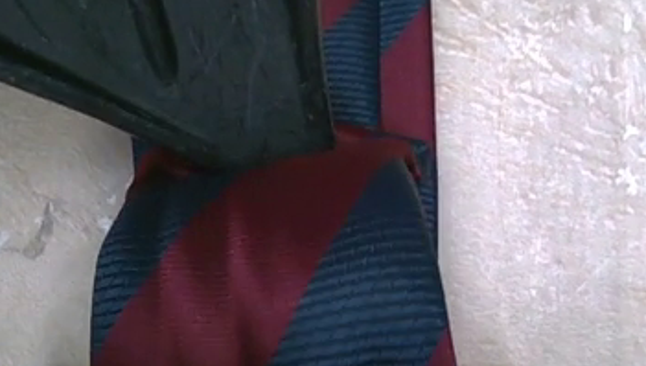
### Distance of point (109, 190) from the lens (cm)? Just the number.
15.4

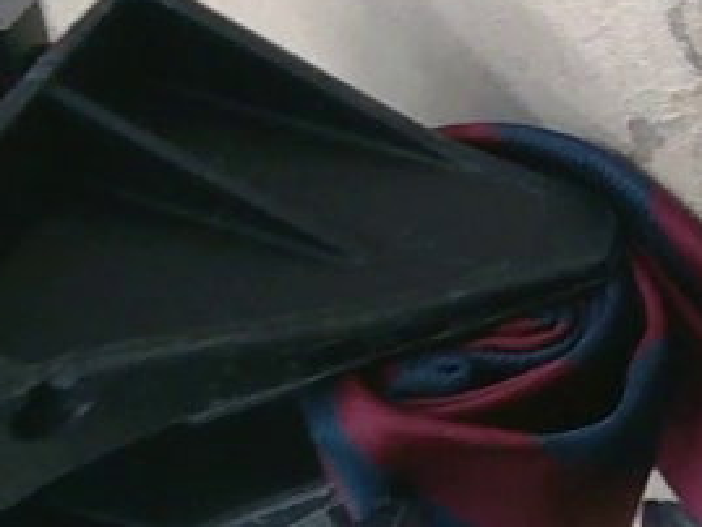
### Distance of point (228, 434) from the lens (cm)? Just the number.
16.9

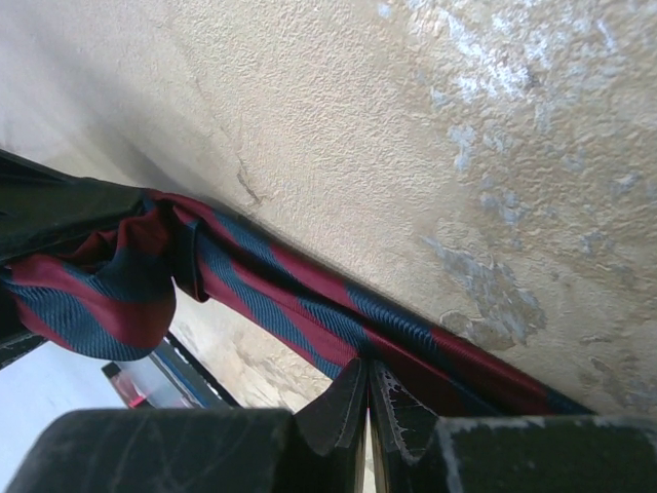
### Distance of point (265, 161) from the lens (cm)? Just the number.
13.6

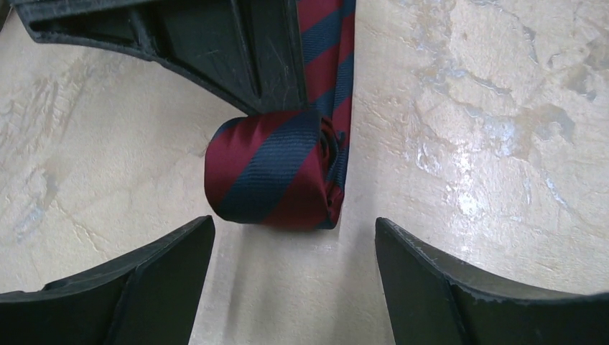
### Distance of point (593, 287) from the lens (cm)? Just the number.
14.4

